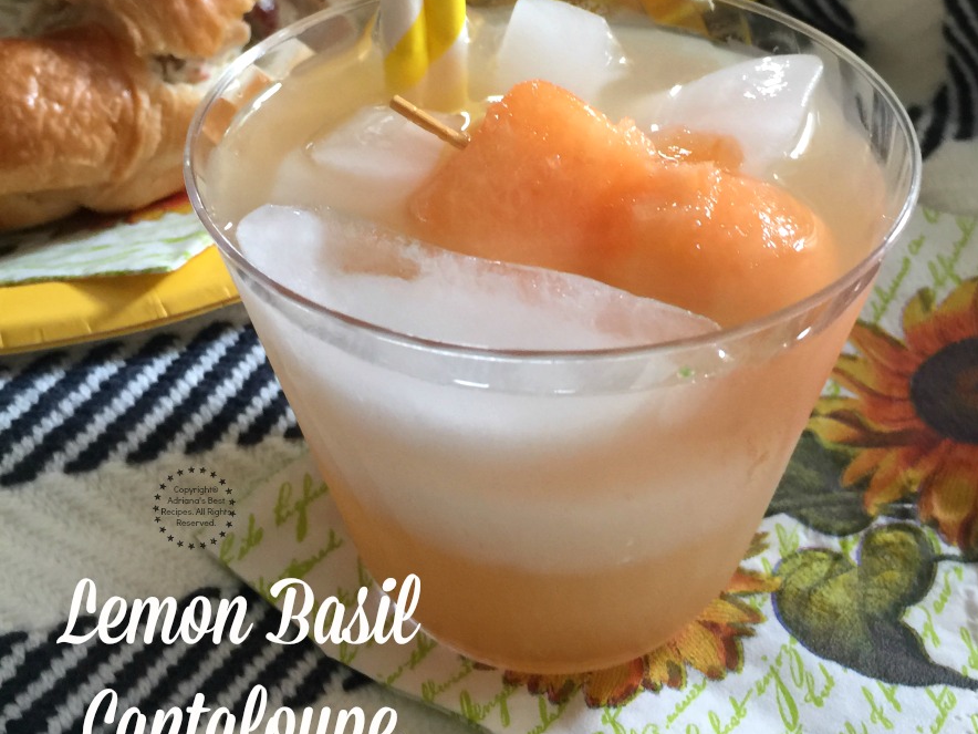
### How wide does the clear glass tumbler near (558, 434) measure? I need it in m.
0.086

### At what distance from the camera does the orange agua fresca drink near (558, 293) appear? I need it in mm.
210

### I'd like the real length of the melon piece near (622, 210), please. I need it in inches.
2.0

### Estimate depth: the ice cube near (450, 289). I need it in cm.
21.2

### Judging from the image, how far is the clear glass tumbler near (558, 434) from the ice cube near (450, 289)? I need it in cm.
2.2

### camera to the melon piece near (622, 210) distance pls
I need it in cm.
22.1

